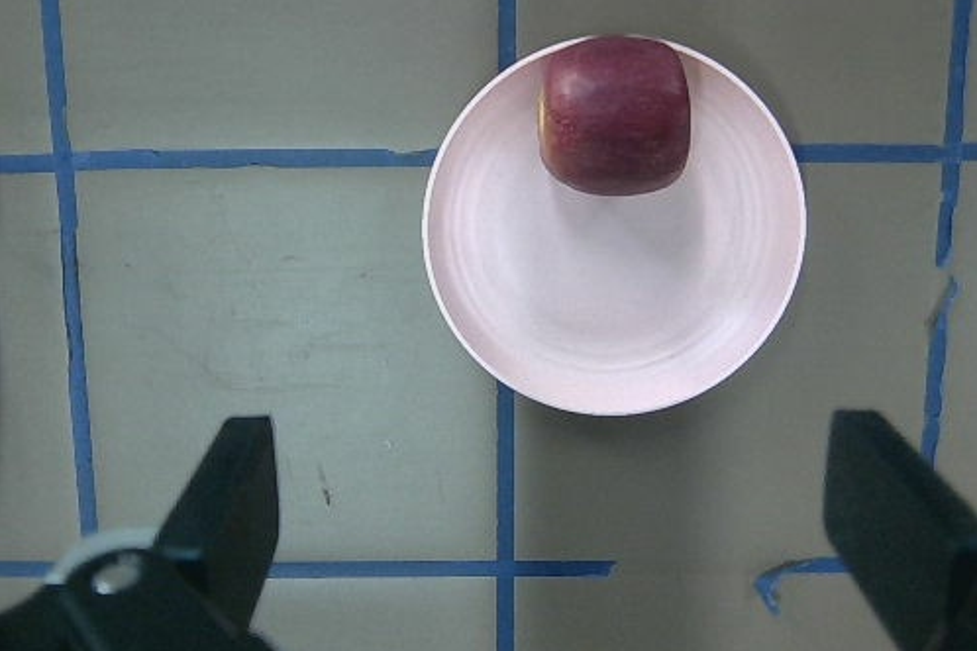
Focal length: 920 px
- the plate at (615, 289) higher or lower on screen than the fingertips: Higher
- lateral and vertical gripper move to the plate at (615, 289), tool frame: Right 53mm; down 71mm
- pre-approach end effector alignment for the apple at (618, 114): Right 43mm; up 31mm
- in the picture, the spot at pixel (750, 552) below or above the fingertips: Below
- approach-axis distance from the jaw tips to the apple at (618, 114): 266mm
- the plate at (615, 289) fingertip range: 345mm
